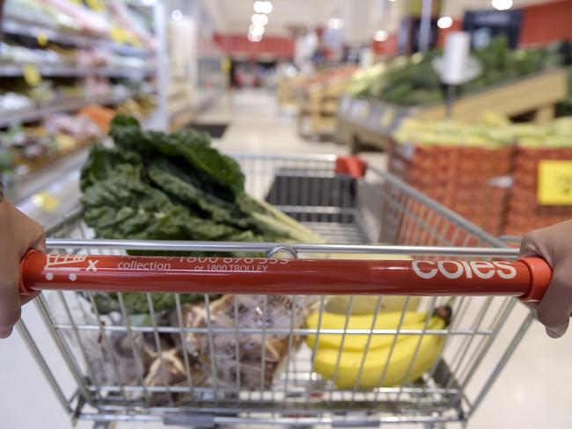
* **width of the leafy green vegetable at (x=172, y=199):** 26.1 cm
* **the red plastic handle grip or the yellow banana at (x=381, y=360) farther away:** the yellow banana
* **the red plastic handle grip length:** 51.6 cm
